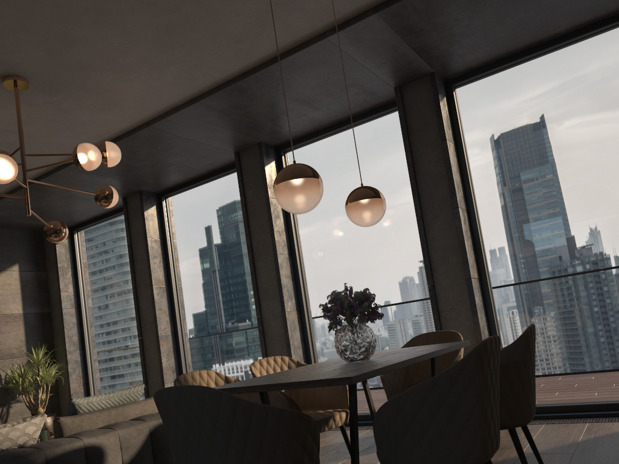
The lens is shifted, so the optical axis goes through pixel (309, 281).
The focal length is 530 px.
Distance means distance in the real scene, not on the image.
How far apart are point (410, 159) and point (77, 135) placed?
120 inches

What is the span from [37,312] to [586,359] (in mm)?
6915

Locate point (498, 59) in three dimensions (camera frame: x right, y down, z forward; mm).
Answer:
(1604, -1881, 4534)

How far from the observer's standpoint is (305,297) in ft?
18.5

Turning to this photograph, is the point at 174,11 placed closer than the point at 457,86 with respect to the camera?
Yes

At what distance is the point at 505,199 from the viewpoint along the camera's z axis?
4540 mm

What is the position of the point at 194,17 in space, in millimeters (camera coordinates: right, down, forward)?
(-739, -1694, 3427)

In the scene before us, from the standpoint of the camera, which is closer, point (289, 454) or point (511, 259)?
point (289, 454)

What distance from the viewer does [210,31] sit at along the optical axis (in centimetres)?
361

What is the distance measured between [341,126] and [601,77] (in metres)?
2.30

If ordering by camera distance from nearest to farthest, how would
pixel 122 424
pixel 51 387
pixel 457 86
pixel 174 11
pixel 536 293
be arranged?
pixel 122 424 < pixel 174 11 < pixel 536 293 < pixel 457 86 < pixel 51 387

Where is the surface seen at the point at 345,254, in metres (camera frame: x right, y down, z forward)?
(0.36, -0.27, 5.39)

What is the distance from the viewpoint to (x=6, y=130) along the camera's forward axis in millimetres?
4598

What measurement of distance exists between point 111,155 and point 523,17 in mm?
3195

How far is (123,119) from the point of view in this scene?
4.72 m

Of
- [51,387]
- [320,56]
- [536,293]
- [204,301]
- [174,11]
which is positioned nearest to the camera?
[174,11]

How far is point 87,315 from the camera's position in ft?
25.2

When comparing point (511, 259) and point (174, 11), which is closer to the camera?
point (174, 11)

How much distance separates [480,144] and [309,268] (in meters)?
2.07

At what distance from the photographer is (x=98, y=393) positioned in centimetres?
755

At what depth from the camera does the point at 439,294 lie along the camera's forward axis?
458cm

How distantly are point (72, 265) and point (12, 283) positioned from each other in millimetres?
811

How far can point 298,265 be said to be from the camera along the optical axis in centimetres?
567
